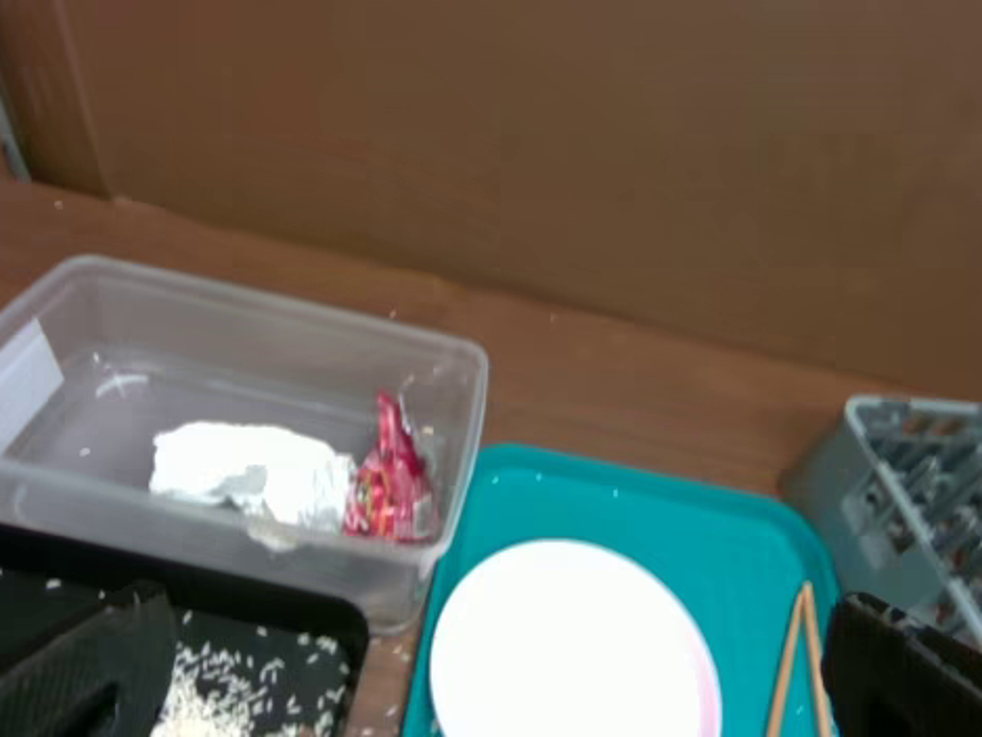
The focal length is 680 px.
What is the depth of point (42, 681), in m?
0.069
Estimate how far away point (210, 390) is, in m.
0.555
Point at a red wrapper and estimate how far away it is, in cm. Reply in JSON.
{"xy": [390, 505], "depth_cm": 46.9}
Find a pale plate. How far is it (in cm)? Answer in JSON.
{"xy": [572, 666], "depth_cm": 44.5}
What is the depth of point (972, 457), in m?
0.604
